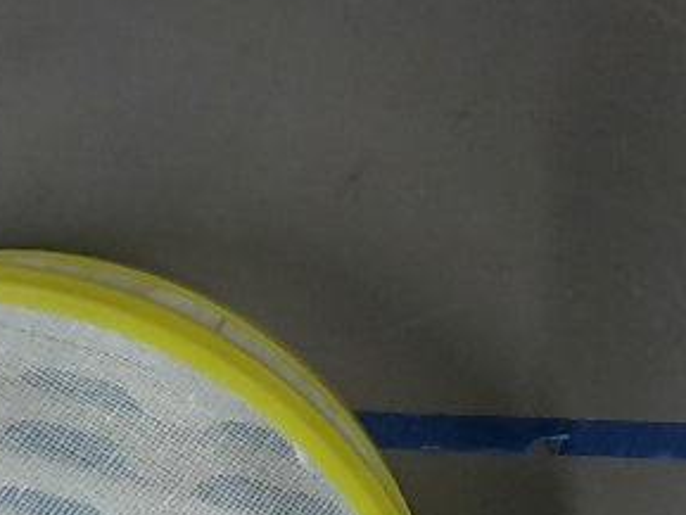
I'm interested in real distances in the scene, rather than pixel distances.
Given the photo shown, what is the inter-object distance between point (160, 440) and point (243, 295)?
0.149 ft

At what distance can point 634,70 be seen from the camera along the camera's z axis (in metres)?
0.286

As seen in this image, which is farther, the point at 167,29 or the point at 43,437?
the point at 167,29

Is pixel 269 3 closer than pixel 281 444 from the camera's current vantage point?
No

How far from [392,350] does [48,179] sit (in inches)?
3.87

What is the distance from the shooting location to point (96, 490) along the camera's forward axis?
0.261 metres

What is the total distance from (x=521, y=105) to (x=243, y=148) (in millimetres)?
71

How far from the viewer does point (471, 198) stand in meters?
0.286

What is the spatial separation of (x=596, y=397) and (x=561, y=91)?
3.10 inches

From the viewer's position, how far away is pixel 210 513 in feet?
0.858

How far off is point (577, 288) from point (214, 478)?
105 millimetres

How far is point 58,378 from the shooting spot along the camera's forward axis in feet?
0.849

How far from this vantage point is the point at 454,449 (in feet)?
0.943

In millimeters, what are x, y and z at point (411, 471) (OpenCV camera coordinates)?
(18, 56, 287)

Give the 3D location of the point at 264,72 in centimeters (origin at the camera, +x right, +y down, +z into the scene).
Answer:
(-2.0, -4.6, 28.4)

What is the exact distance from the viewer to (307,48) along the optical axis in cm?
28.4

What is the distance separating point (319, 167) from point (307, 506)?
0.086 metres

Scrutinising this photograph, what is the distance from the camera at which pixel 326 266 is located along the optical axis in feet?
0.937

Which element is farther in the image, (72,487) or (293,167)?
(293,167)

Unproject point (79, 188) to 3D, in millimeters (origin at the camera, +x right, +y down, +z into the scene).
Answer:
(-67, -17, 283)

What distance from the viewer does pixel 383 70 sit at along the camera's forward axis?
0.285 m
